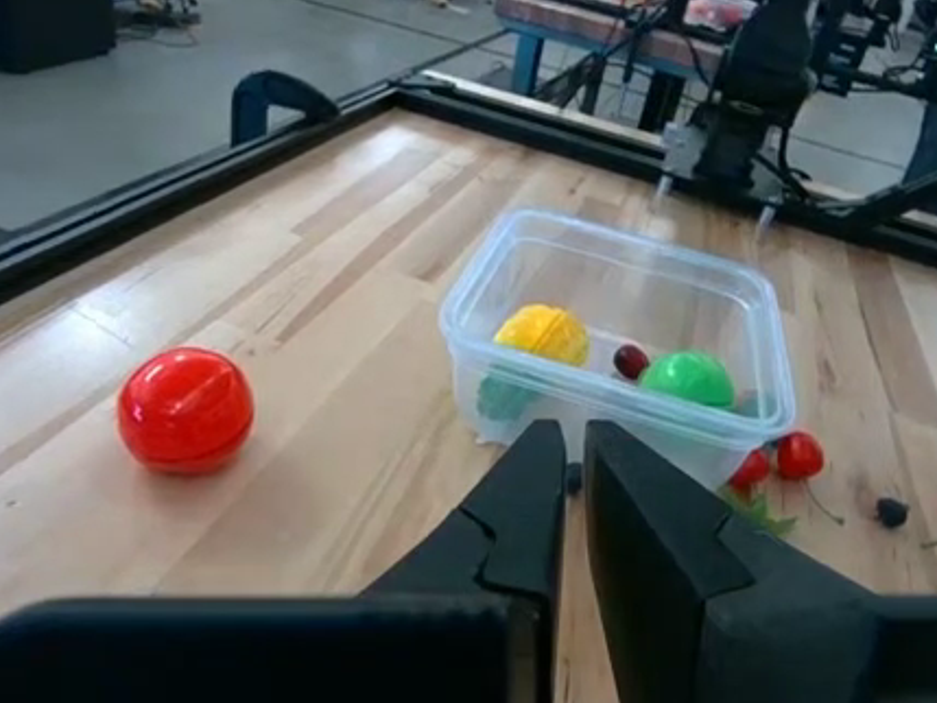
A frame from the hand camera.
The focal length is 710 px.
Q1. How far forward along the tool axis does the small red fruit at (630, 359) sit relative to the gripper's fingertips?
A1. 29.4 centimetres

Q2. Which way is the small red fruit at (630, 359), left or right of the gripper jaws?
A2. right

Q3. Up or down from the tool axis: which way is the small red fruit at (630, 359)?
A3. down

